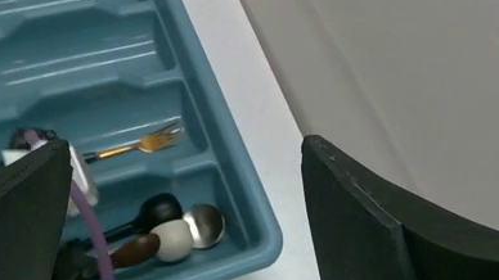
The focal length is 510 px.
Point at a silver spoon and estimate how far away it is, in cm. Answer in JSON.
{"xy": [205, 218], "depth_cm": 55.3}
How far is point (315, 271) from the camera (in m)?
0.567
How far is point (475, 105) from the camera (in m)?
0.412
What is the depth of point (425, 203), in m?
0.093
